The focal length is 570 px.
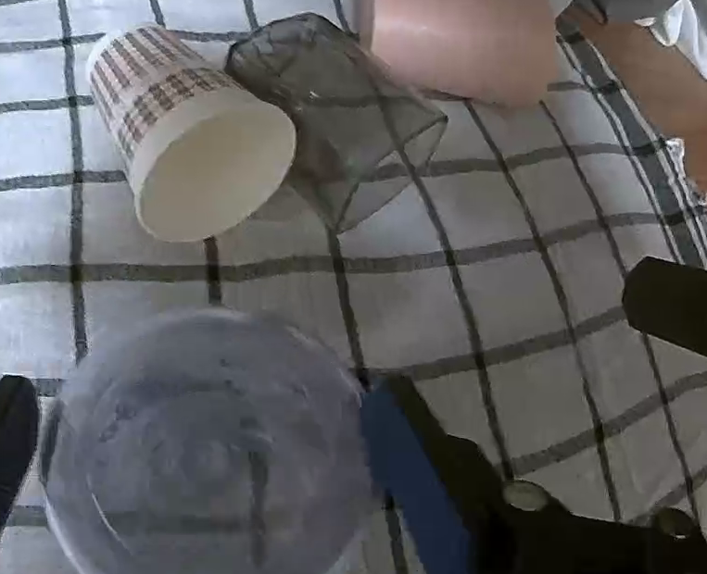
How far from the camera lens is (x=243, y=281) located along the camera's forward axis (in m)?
0.247

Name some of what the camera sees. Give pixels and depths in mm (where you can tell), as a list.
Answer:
- clear plastic cup [207, 468]
- plaid paper cup [188, 131]: 195 mm
- smoky glass tumbler [341, 117]
- pink cup [457, 38]: 289 mm

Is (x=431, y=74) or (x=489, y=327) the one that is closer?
(x=489, y=327)

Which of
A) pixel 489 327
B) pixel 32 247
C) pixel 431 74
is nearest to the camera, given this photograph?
pixel 32 247

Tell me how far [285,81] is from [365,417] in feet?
0.571

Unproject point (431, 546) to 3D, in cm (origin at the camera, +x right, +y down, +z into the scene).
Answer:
(1.5, 4.3, 8.8)

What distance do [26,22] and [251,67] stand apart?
167 millimetres

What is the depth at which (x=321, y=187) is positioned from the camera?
10.14 inches

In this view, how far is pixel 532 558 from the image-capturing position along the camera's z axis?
0.239 feet

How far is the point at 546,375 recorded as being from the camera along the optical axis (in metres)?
0.270

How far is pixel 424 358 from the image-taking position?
256 millimetres

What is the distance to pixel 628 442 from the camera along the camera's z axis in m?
0.268

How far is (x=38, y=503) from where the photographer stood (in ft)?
0.604

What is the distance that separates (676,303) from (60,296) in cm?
22.6

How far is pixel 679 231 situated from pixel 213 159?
0.313m

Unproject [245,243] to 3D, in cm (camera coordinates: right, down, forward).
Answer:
(-4.9, -2.0, 25.5)

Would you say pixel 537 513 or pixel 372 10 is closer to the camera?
pixel 537 513

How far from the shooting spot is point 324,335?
24.7 cm
